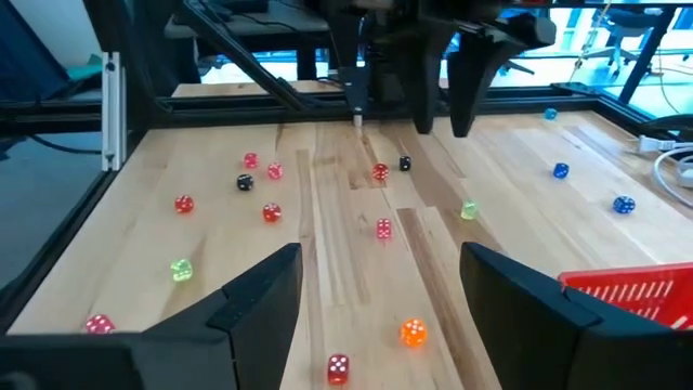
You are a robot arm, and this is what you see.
### From the camera's view, which of right or left makes the statement 'the green die @ (181,267) lies to the ___ of the red die @ (338,364)' true?
1. right
2. left
2. left

### If one sentence says the green die @ (181,267) is not left of centre and another says the green die @ (181,267) is not right of centre, which sentence is correct, the second or the first?
1. the second
2. the first
1. the second

